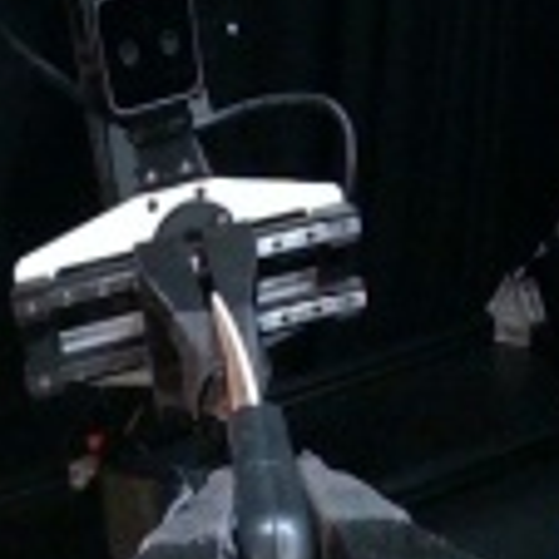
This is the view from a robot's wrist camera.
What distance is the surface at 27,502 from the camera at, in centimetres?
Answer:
73.5 centimetres
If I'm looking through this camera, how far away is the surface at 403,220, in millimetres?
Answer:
813 millimetres
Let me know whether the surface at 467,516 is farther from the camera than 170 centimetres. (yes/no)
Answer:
no
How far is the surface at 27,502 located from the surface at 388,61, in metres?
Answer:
0.467 metres
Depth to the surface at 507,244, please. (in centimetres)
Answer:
86.4 centimetres
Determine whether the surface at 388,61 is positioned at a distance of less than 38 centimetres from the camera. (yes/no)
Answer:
no
